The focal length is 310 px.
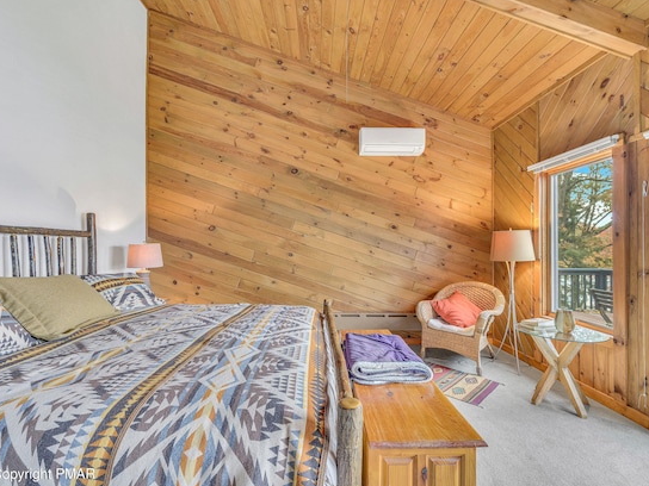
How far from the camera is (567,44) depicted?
2.39 metres

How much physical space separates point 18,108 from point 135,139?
1.33m

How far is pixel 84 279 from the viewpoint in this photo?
2281 millimetres

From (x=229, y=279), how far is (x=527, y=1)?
3.56 metres

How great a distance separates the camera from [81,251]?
9.01ft

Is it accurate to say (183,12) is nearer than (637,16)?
No

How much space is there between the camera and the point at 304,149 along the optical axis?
3633mm

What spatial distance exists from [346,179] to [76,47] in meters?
2.71

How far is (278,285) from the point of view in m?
3.69

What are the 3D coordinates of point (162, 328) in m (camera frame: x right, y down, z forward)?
(-0.92, 0.48, 1.76)

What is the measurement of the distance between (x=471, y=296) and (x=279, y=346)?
278cm

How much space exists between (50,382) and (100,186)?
2423 mm

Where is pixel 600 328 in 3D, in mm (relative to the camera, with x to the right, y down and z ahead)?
(2285, 706, 2530)

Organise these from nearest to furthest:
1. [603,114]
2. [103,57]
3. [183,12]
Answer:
[603,114], [103,57], [183,12]

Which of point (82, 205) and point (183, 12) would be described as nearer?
point (82, 205)

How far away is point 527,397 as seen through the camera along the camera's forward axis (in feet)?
8.02

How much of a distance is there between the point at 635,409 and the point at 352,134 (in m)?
3.39

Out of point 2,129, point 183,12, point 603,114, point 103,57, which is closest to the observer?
point 2,129

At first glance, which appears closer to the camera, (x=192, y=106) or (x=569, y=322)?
(x=569, y=322)

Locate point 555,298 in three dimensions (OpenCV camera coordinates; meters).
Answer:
(2.25, 0.54, 2.98)

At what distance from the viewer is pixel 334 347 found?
1.55 meters

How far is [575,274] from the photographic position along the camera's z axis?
2797 millimetres

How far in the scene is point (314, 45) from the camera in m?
3.29
